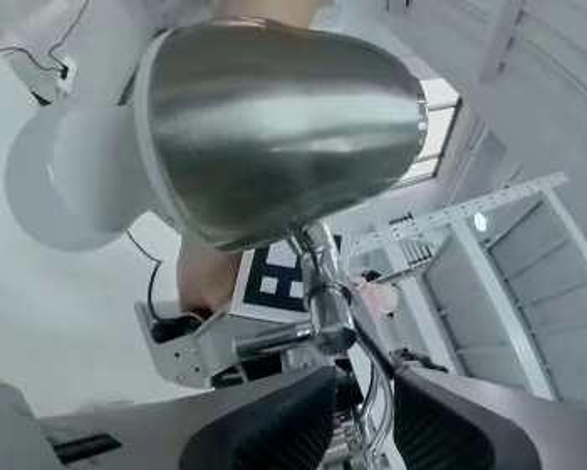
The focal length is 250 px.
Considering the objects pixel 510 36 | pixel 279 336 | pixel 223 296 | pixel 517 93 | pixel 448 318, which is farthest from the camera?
pixel 517 93

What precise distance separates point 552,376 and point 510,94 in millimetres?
2083

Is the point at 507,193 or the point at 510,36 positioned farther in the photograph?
the point at 510,36

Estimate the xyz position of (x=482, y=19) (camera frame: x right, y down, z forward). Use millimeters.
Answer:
(1458, -1902, 1362)

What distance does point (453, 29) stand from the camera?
1.737 metres

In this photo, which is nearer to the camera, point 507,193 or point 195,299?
point 195,299

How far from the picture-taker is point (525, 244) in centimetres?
76.2

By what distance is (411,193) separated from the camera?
6142 millimetres

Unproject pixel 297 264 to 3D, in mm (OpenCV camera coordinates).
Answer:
(2, 17, 147)

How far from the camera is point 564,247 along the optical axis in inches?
21.68

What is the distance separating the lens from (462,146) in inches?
184.96

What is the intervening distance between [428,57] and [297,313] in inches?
119.13

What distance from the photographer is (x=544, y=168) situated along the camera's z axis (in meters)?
1.170

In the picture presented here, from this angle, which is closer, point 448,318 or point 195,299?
point 195,299

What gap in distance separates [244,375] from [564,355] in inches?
51.01

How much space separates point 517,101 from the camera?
136.0 centimetres

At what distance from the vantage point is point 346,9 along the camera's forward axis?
8.062 ft

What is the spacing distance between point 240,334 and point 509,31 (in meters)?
2.420

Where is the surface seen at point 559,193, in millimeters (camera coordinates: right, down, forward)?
(1736, -301, 1079)

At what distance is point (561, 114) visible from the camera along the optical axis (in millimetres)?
1012

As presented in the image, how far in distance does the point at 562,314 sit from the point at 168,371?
1226 mm

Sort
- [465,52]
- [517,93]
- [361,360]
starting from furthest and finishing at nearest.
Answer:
[465,52] > [517,93] > [361,360]

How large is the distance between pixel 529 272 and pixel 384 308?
72.3cm
